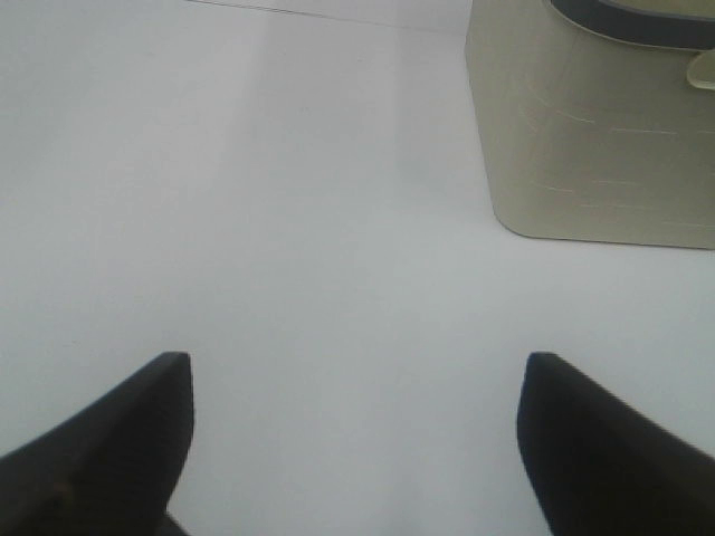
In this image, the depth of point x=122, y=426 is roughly 3.4 inches.
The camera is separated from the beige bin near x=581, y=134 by 14.0 inches.
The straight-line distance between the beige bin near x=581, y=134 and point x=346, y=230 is 7.1 inches.
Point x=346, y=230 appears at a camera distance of 17.3 inches.
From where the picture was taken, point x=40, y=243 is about 16.1 inches away.
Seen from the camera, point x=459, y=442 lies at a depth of 13.3 inches.
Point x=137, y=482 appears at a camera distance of 3.5 inches.
